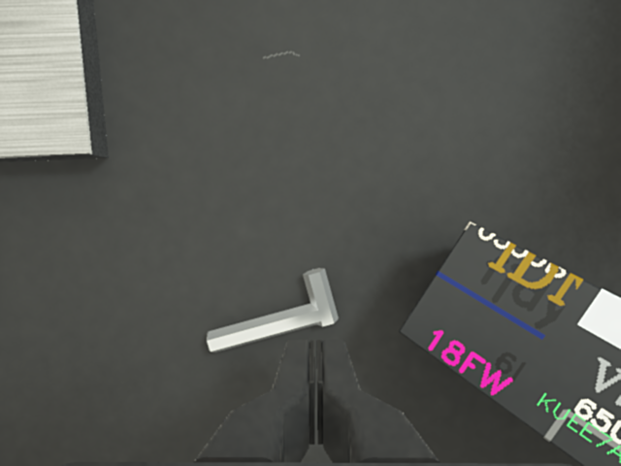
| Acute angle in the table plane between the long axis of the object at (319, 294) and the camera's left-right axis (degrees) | 15° |
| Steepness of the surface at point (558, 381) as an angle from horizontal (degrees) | 32° |
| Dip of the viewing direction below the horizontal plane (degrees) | 84° |
